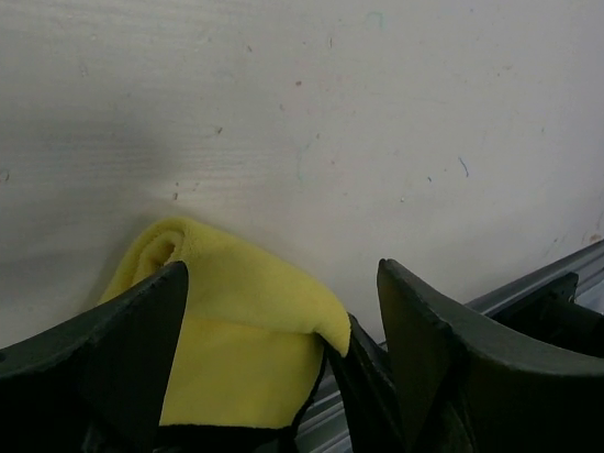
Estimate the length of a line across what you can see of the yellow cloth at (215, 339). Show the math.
Physical size: about 9.1 cm
Opposite edges: (171, 423), (263, 251)
Size in the image = sqrt((263 - 171)^2 + (423 - 251)^2) = 195 px
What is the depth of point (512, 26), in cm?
33.2
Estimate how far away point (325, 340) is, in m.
0.25
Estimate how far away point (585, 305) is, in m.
0.64
